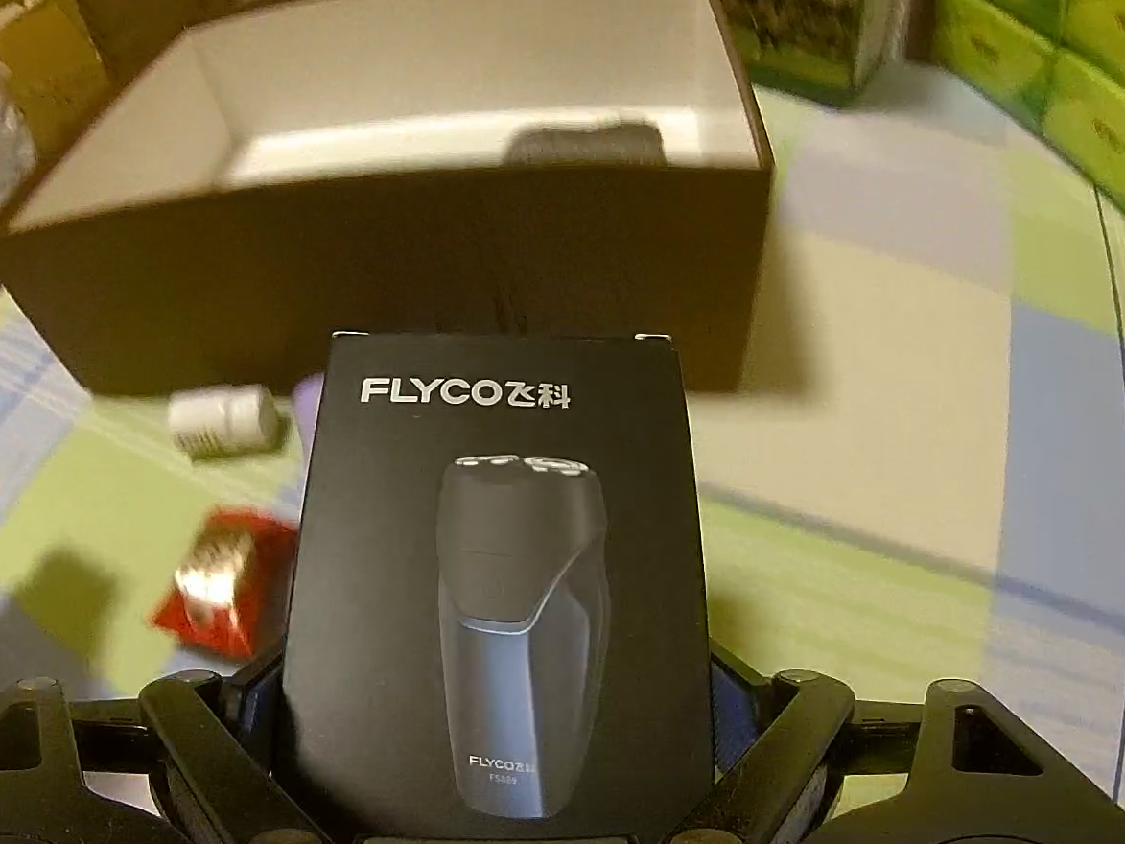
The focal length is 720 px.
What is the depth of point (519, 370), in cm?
12.3
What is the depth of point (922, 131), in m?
0.384
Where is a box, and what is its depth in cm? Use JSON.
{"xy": [499, 659], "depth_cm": 9.9}
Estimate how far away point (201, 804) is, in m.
0.063
